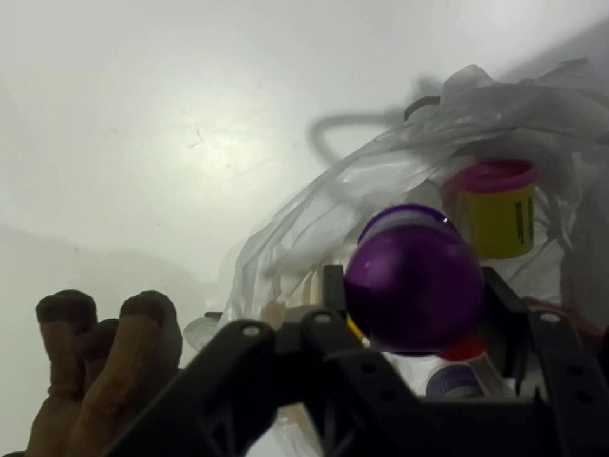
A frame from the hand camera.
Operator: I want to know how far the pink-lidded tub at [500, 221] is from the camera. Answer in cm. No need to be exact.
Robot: Roughly 29 centimetres.
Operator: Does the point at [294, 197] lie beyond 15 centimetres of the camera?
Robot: Yes.
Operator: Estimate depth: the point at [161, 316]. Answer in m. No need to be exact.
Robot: Roughly 0.35 metres.
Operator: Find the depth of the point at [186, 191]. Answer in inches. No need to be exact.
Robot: Roughly 13 inches.
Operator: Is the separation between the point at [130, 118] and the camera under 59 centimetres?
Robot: Yes.
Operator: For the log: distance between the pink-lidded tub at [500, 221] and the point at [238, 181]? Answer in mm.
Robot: Roughly 181 millimetres.
